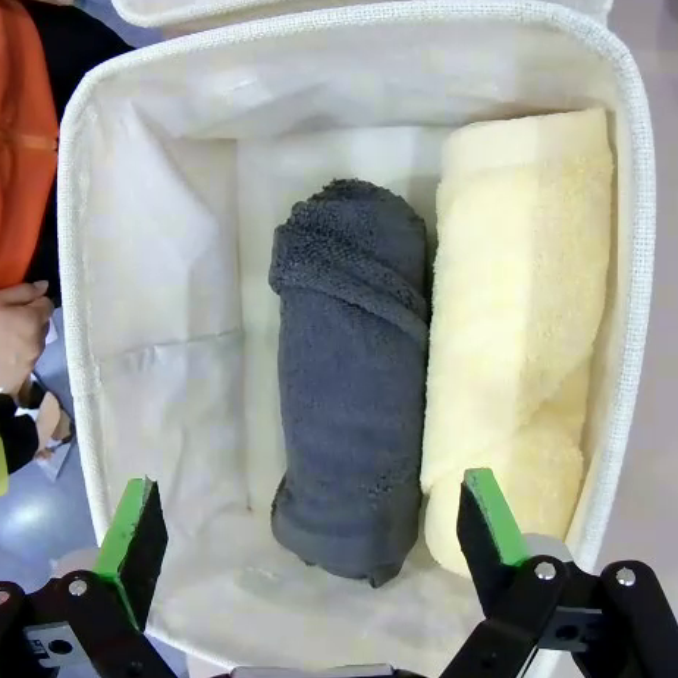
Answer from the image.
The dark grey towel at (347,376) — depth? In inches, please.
9.6 in
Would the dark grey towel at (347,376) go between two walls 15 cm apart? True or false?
true
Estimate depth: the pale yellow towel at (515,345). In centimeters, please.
20.3 cm
